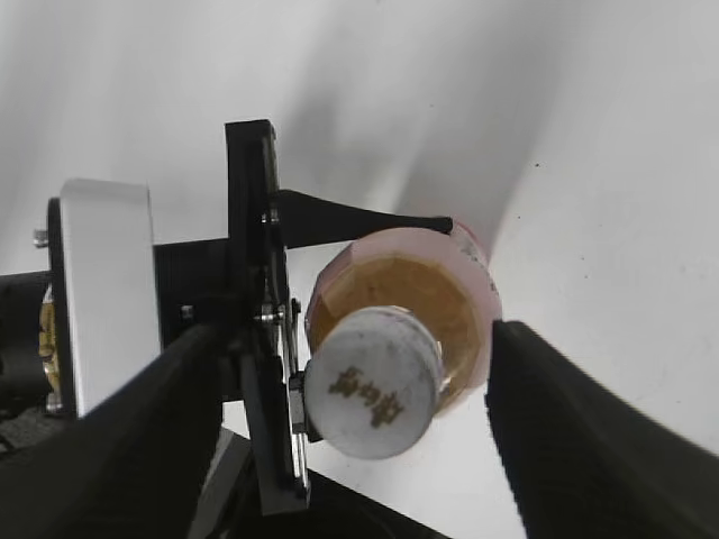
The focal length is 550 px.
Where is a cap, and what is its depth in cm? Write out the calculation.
Position in the image: (375, 383)
Endpoints: (331, 444), (420, 322)
Apparent span = √((420 - 331)² + (444 - 322)²) = 151 px
Actual span ≈ 3.2 cm
Distance = focal length · actual span / apparent span = 550 · 3.2 / 151 = 11.7 cm
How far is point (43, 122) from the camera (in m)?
0.37
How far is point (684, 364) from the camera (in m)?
0.31
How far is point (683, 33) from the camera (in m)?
0.29
